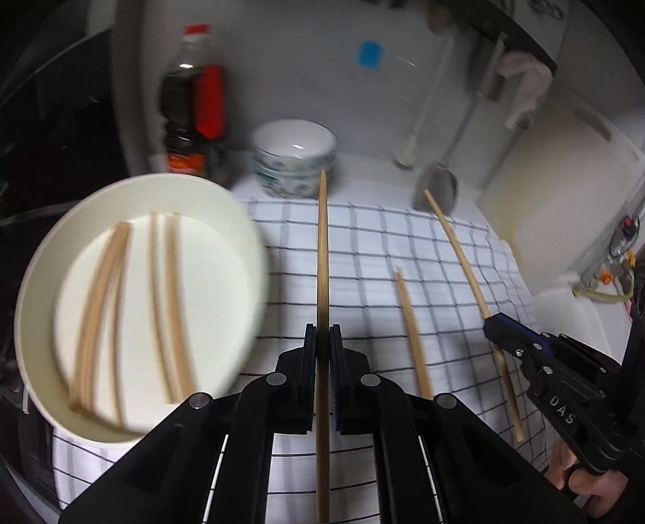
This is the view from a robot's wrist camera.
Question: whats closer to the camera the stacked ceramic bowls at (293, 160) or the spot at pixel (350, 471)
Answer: The spot at pixel (350, 471).

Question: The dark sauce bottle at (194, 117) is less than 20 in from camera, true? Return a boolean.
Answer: True

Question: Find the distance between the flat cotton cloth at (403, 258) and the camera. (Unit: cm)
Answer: 34.8 cm.

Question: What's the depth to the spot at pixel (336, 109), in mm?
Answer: 348 mm.

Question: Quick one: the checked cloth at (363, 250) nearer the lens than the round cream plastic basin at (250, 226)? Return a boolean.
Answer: False

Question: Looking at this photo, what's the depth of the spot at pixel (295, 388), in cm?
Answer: 7.4 cm.

